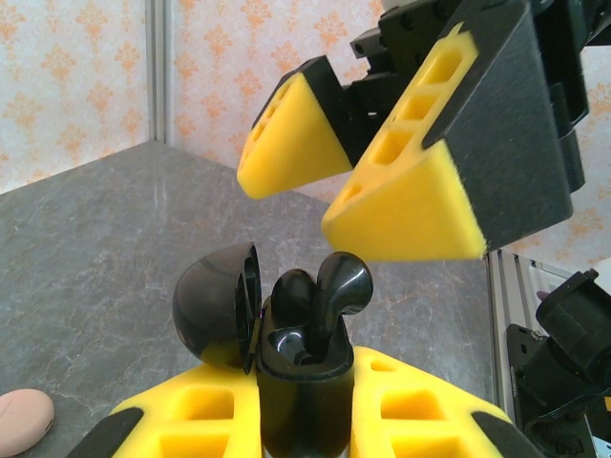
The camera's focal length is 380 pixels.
- shallower of the point at (470, 323) and the black earbud at (330, 292): The black earbud at (330, 292)
- the black charging case at (305, 382) / the black earbud at (330, 292) distance: 19 mm
- the black charging case at (305, 382) or the point at (226, 246) nearer camera: The black charging case at (305, 382)
